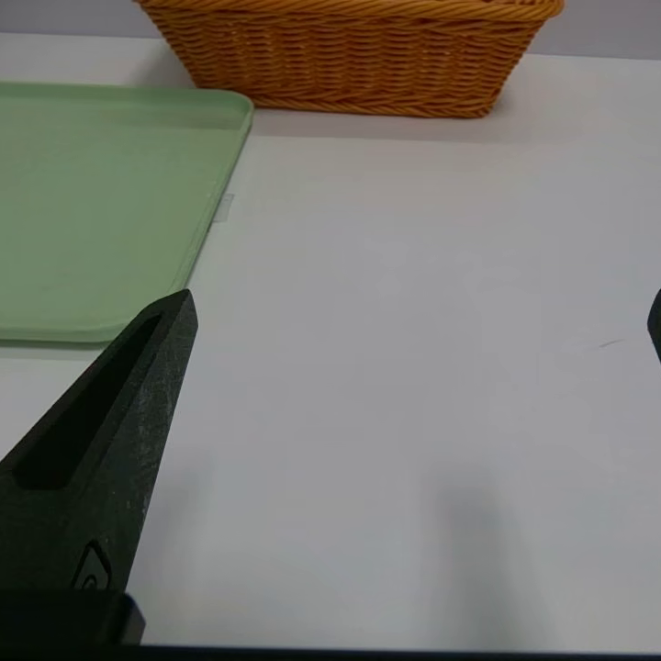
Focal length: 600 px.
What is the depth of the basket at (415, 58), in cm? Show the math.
Actual size ≈ 24.1 cm
Opposite edges: (180, 58), (519, 58)
Apparent size = 519 − 180 = 339 px
Depth = focal length × actual size ÷ apparent size = 600 × 24.1 ÷ 339 = 42.7 cm
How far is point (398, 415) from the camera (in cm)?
23.9
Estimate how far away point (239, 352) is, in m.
0.26
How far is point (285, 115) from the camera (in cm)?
44.9
